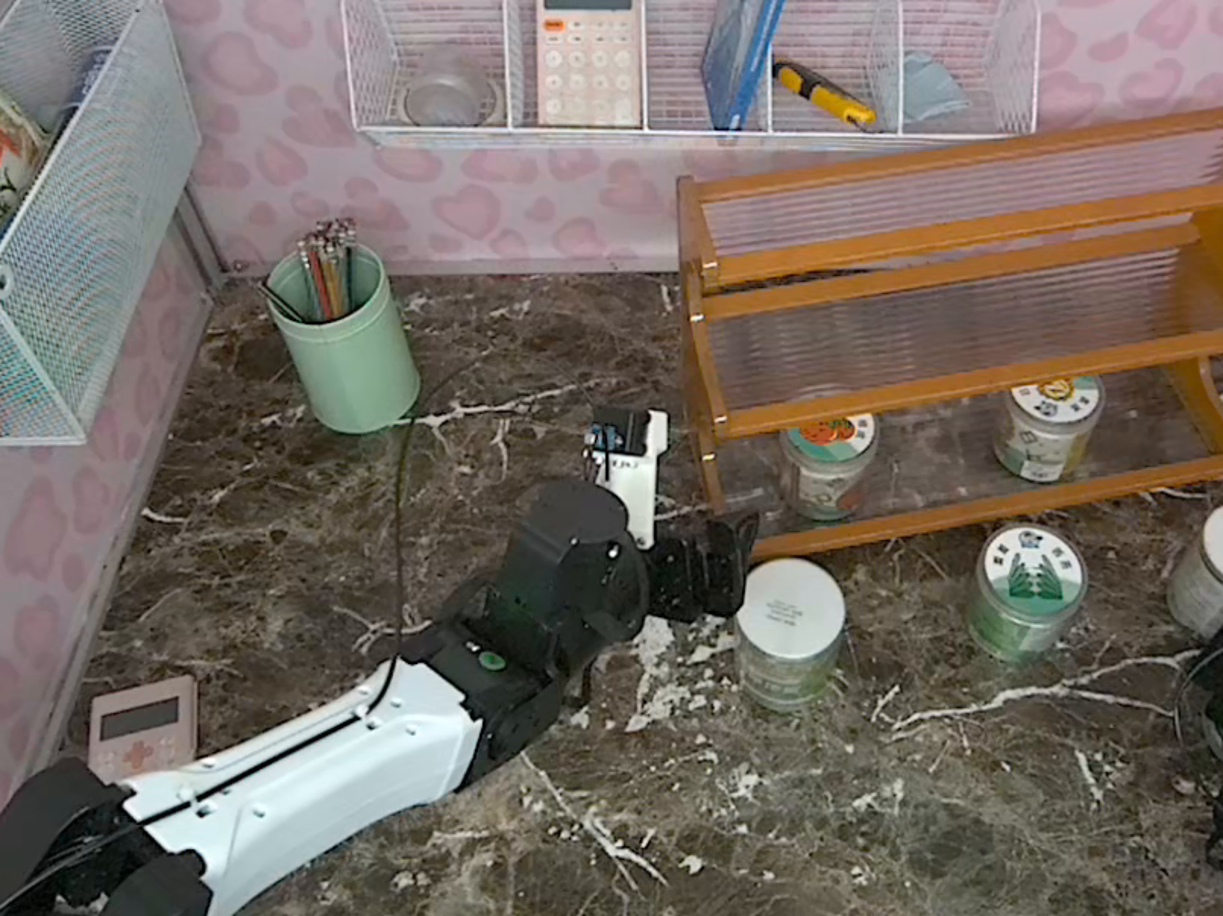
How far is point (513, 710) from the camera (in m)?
0.62
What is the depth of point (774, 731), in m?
0.91
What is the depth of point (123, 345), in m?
0.88
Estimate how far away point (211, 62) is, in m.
1.08
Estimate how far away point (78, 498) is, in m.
1.03
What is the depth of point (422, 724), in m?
0.57
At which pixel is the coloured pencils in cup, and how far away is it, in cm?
(326, 257), 100.3 cm
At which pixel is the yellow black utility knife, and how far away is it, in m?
(838, 102), 0.965 m
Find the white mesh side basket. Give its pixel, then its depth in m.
(28, 349), 0.743 m
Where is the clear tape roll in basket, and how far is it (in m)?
(433, 99), 0.983 m
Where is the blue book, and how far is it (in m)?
(748, 8), 0.894 m
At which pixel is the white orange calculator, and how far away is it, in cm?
(589, 31), 95.5 cm
